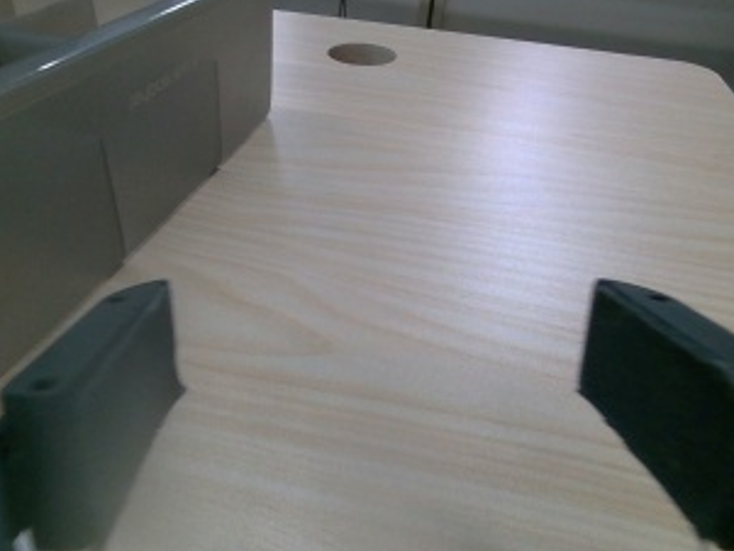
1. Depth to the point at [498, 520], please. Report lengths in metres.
Around 0.128 m
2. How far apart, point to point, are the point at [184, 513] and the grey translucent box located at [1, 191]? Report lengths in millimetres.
Around 89 mm
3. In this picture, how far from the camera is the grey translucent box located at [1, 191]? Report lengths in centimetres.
Around 12.3 cm
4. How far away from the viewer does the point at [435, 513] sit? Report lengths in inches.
Around 5.0 in
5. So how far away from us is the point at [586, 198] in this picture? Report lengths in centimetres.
Around 24.6 cm
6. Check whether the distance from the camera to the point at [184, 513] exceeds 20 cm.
No
